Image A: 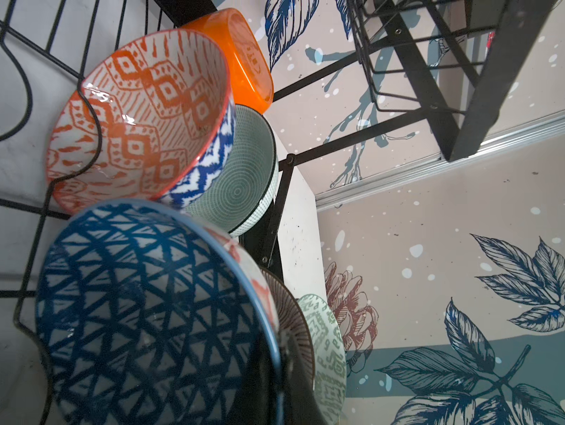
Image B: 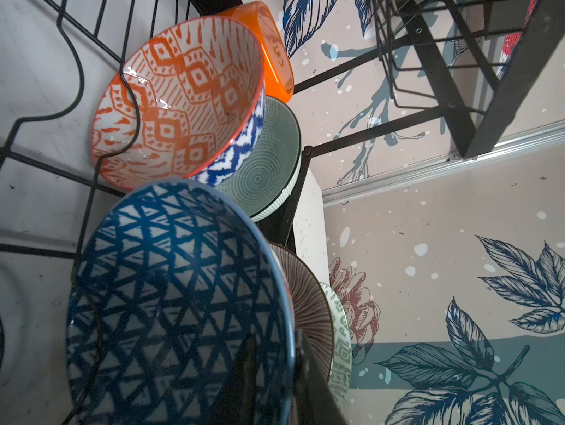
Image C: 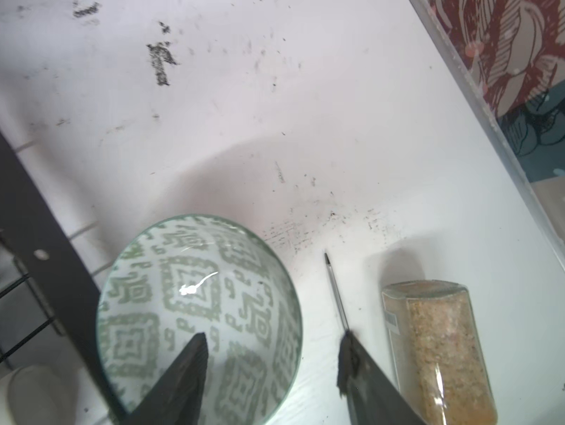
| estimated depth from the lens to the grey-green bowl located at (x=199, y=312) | 177 mm |
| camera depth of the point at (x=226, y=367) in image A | 116 mm |
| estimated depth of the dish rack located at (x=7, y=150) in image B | 109 mm |
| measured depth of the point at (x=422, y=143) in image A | 668 mm |
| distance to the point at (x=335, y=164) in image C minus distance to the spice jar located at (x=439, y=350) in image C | 67 mm |
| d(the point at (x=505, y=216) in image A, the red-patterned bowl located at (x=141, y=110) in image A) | 740 mm |
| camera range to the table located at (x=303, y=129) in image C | 238 mm |
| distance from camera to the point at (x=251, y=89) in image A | 214 mm |
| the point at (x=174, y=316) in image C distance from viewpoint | 171 mm |
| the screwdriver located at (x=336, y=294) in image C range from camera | 213 mm |
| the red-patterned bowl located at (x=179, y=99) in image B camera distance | 184 mm |
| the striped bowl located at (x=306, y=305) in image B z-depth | 157 mm |
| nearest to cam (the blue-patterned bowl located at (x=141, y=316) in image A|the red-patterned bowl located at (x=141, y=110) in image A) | the blue-patterned bowl |
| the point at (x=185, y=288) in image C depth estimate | 175 mm |
